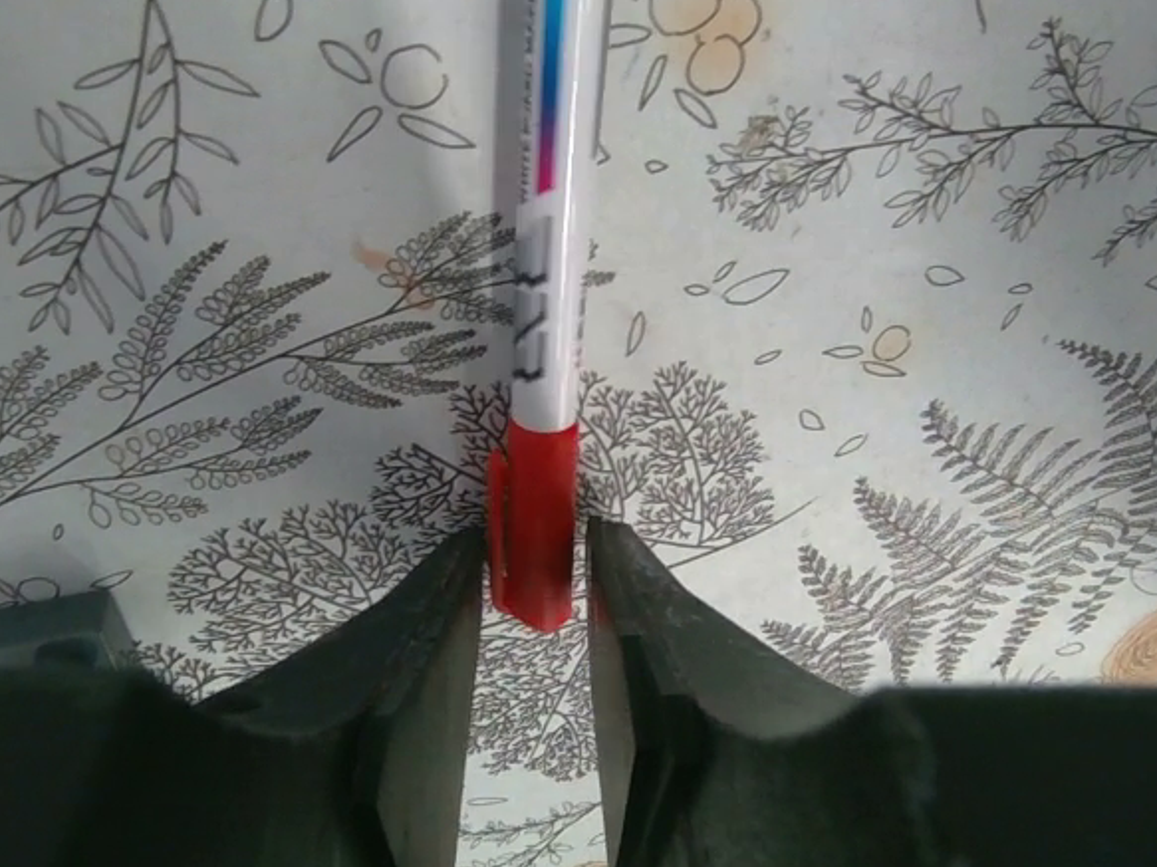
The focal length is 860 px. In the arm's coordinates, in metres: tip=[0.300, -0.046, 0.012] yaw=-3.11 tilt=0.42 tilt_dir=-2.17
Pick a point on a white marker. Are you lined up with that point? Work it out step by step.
White marker: at (548, 245)
Going straight down, the gripper lands at: (531, 540)
Gap right in the image ≈ 0.001 m
Gap up in the image ≈ 0.055 m
Image right, in the arm's axes = (cos(yaw), sin(yaw)) = (cos(-3.11), sin(-3.11)) = (-1.000, -0.032)
Image up, in the arm's axes = (-sin(yaw), cos(yaw)) = (0.032, -1.000)
Move = gap right * image right + gap up * image up = 0.001 * (-1.000, -0.032) + 0.055 * (0.032, -1.000) = (0.001, -0.055) m
New position = tip + move = (0.300, -0.046) + (0.001, -0.055) = (0.301, -0.101) m
Length of the move = sqrt(0.001^2 + (-0.055)^2) = 0.055 m
Lined up (within 0.02 m)? 0.055 >= 0.02, so no
